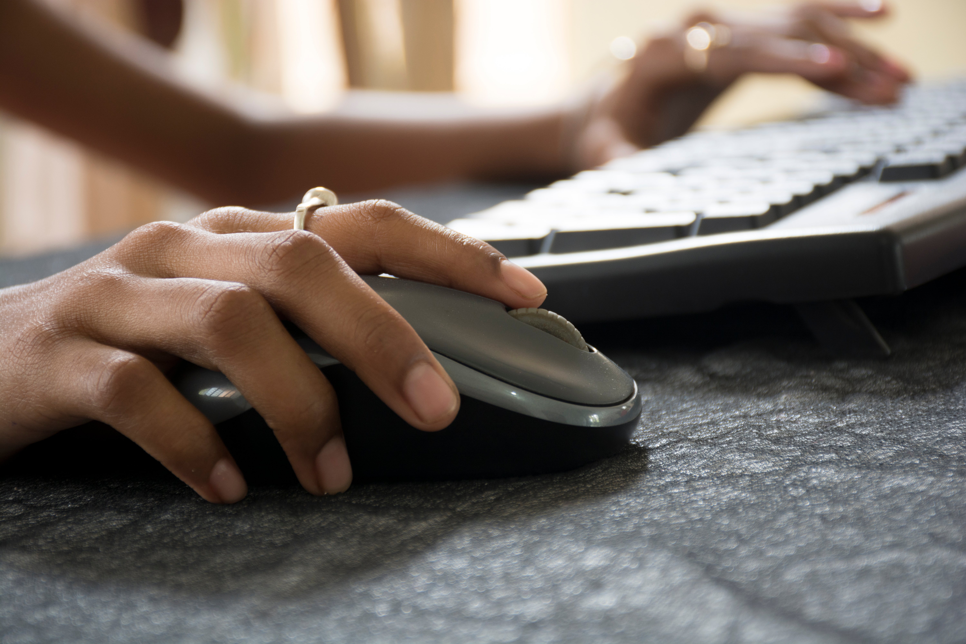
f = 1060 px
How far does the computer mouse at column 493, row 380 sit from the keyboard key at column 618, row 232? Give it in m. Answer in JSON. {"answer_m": 0.073}
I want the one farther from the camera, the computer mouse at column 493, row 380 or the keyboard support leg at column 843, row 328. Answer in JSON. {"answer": "keyboard support leg"}
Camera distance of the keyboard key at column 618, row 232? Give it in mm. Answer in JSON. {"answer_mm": 273}
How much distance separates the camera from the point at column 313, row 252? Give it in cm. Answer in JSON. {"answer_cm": 22.3}
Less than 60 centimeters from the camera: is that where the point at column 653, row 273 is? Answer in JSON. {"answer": true}
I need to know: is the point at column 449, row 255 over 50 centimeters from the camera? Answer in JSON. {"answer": false}
